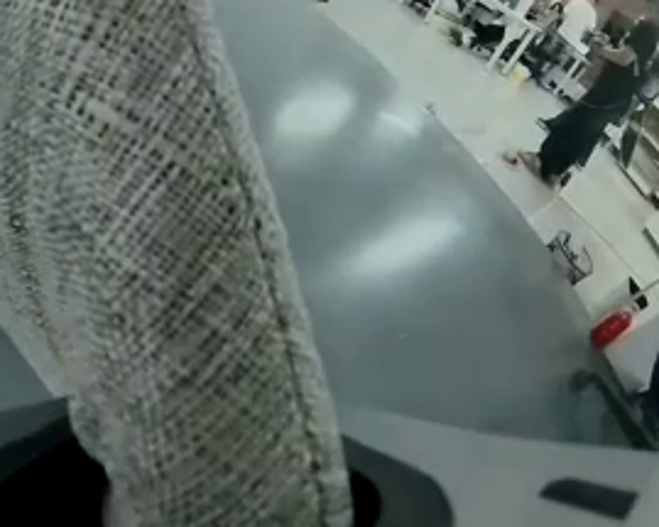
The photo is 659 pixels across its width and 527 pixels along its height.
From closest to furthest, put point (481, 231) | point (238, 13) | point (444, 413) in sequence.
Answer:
point (444, 413), point (481, 231), point (238, 13)

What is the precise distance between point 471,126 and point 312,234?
2316 millimetres

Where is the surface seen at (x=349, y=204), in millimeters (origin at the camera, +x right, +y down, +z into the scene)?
(62, -174, 1151)

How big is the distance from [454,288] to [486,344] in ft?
0.585

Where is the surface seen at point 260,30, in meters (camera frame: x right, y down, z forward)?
(-0.262, -1.150, 1.619)

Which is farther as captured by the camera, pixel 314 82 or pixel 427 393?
pixel 314 82

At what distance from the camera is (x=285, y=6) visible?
6.484 feet

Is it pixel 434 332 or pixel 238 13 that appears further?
pixel 238 13

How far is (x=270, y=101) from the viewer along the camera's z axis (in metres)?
1.278

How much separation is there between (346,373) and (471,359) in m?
0.382

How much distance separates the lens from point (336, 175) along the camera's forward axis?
120.5cm

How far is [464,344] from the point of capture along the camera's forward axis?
1.053 metres

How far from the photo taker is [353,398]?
2.741 ft

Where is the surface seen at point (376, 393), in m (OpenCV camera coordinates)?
(0.111, 0.285, 0.864)

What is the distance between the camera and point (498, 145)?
283.7 cm

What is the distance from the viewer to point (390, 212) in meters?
1.218

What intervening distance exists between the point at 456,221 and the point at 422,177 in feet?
0.662

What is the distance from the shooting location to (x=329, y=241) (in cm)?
103.1

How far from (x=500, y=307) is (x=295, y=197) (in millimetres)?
714

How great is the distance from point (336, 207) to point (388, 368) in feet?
1.541

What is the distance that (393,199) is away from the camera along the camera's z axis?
1.257 m

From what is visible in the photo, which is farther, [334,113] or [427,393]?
[334,113]

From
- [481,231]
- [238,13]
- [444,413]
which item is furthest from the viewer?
[238,13]
